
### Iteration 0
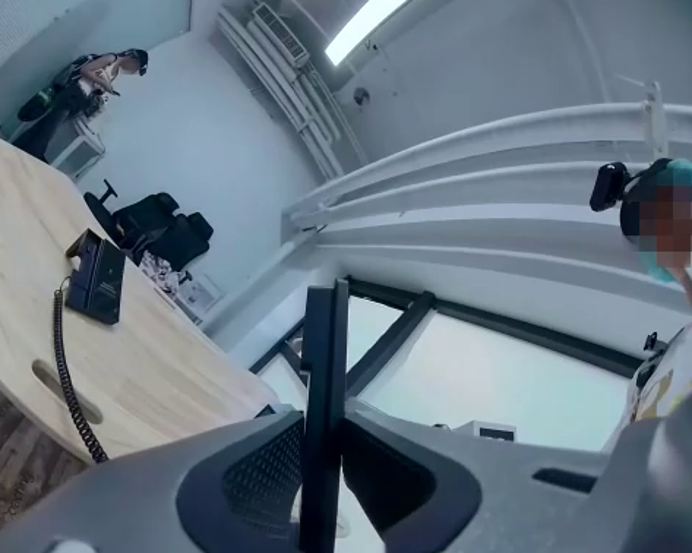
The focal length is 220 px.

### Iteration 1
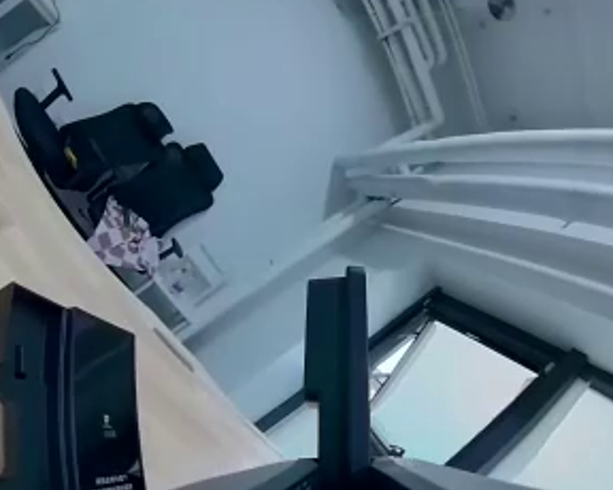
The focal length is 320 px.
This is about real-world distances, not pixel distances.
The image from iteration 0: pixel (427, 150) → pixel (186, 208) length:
2.50 m
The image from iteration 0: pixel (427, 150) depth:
0.97 m
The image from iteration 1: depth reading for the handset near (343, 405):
0.09 m
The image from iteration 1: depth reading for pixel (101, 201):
1.81 m
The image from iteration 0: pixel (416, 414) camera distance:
0.92 m
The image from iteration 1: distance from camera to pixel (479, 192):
1.38 m
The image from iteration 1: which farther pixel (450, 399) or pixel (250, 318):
Pixel (250, 318)
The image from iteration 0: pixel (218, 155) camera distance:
2.29 m
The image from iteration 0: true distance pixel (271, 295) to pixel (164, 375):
1.81 m
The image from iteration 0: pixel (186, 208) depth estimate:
2.16 m
